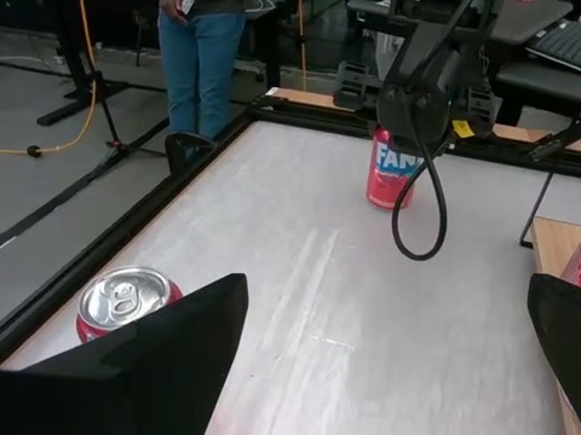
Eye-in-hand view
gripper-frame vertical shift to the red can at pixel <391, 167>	Down 0.050 m.
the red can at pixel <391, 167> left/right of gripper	Right.
